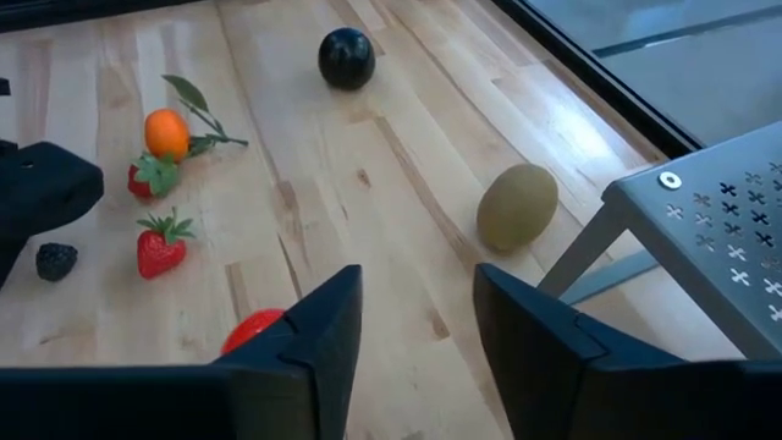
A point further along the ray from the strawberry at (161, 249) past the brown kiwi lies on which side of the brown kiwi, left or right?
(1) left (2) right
2

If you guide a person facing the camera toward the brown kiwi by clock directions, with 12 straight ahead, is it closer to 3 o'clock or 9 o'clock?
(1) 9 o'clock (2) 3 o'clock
1

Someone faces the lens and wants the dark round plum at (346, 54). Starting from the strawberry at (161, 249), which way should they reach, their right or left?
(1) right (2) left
2

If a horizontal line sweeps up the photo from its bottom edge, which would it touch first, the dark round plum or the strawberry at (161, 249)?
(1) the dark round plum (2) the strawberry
2

